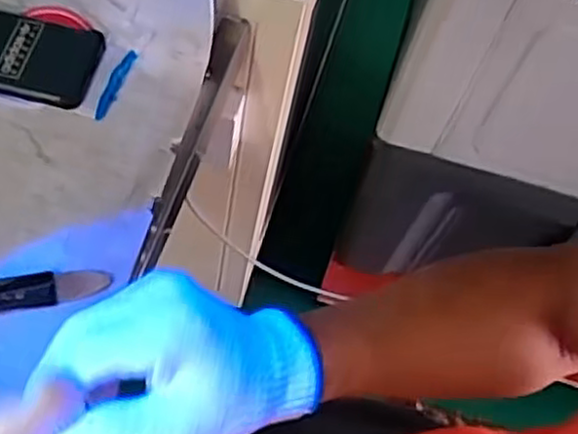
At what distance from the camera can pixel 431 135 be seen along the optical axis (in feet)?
2.890

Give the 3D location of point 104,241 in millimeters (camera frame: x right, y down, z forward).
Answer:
(-137, 18, 521)

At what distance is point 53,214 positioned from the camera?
0.527m

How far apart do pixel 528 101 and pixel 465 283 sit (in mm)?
373

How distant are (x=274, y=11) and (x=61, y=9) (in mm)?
192

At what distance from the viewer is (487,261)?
1.651ft

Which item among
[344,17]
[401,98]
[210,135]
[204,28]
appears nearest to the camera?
[204,28]

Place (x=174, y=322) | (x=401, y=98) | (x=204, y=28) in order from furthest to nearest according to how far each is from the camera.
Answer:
1. (x=401, y=98)
2. (x=204, y=28)
3. (x=174, y=322)

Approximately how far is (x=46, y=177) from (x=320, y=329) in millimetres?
246

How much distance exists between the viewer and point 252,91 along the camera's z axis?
2.465 feet

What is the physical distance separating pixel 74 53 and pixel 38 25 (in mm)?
41

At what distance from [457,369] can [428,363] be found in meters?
0.022

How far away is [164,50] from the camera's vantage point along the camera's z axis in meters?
0.610

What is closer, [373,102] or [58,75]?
[58,75]

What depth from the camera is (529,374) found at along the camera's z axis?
496mm

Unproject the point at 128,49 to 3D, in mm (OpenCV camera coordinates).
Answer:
(-139, -145, 609)

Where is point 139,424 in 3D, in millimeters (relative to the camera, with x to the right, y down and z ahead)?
(-74, 104, 351)

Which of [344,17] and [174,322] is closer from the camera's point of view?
[174,322]

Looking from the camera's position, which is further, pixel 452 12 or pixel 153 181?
pixel 452 12

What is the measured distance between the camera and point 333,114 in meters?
1.449

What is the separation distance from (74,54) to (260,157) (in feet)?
0.962

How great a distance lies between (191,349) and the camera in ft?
1.152

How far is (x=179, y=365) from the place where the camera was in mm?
352
